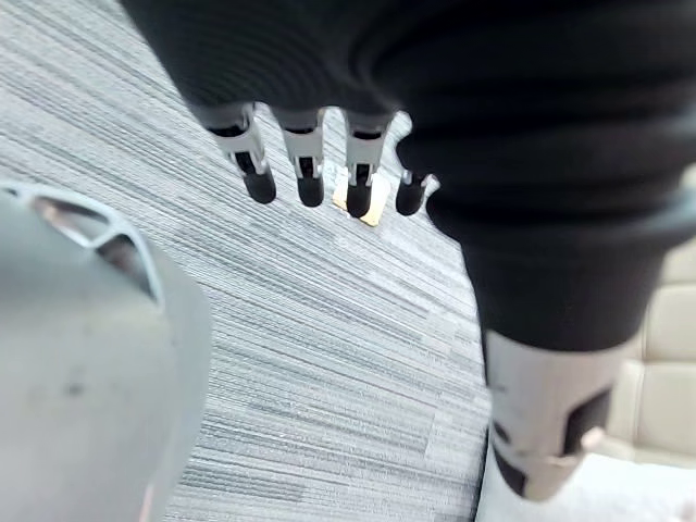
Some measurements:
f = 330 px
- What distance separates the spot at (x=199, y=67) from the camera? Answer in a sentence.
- The spot at (x=199, y=67) appears at a camera distance of 2.7in.
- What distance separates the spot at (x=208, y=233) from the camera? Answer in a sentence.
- The spot at (x=208, y=233) appears at a camera distance of 20.7in.
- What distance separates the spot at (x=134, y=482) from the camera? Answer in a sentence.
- The spot at (x=134, y=482) appears at a camera distance of 4.8in.
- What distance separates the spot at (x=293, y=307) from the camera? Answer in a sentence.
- The spot at (x=293, y=307) appears at a camera distance of 23.1in.
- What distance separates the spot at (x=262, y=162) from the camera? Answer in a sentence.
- The spot at (x=262, y=162) appears at a camera distance of 5.9in.
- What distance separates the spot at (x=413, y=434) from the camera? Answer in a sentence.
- The spot at (x=413, y=434) appears at a camera distance of 27.1in.
